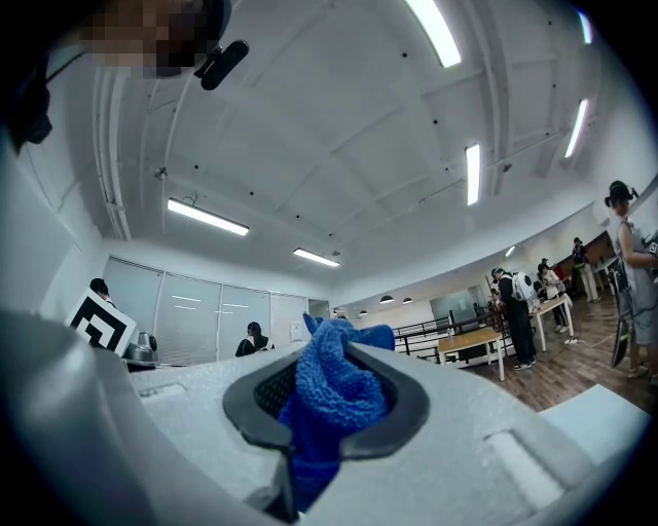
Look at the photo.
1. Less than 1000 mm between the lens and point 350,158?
No.
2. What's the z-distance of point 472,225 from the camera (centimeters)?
277.5 cm.
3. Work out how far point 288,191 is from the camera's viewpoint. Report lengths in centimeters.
261.5 cm.
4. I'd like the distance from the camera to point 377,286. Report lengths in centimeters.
413.3 cm.
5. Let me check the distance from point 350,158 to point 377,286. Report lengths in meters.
3.154 m.
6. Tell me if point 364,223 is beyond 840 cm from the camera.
No.
